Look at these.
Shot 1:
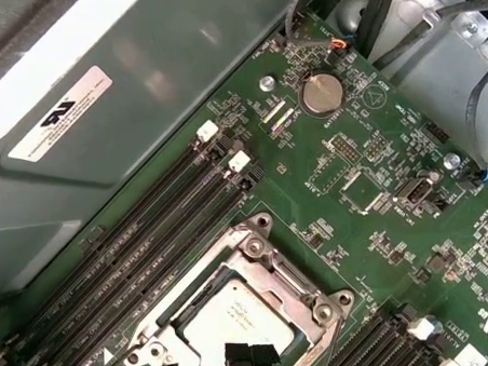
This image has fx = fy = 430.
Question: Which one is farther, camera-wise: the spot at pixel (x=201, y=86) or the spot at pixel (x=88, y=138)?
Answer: spot at pixel (x=201, y=86)

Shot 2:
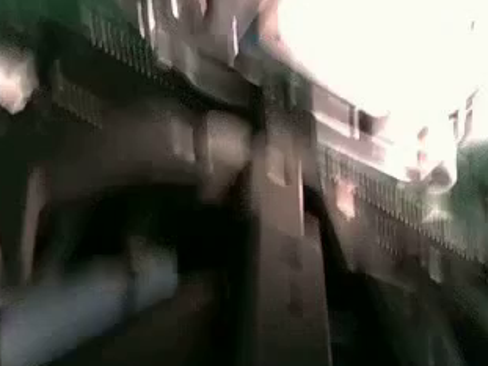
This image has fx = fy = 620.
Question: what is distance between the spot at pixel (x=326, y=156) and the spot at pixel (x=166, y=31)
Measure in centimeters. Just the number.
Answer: 5.4

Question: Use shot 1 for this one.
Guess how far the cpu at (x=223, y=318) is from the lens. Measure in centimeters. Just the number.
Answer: 20.5

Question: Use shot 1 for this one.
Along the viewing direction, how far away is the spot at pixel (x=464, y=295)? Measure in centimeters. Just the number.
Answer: 21.9

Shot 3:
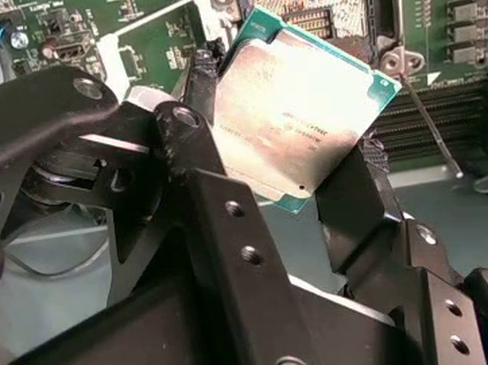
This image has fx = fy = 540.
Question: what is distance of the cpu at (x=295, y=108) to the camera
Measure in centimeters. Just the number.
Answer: 14.2

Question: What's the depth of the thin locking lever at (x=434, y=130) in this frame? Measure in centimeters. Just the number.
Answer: 22.7

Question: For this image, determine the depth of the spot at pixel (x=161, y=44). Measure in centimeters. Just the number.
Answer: 24.9

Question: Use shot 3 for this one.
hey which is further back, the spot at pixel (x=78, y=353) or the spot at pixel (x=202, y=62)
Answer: spot at pixel (x=202, y=62)

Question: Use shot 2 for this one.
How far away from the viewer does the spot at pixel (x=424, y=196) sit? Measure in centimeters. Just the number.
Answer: 17.3

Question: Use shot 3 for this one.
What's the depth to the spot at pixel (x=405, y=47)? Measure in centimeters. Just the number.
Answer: 25.0

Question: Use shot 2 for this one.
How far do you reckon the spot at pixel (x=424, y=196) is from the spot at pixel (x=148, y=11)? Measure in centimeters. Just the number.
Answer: 9.0

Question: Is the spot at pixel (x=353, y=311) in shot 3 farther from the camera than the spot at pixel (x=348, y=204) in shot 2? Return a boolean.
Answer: False

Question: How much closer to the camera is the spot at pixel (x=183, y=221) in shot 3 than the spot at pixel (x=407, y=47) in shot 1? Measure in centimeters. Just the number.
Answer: 14.6

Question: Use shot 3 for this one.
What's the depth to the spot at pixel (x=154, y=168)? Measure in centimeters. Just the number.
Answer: 11.3

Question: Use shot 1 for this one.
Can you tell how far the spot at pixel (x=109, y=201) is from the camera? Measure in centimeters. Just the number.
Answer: 21.7

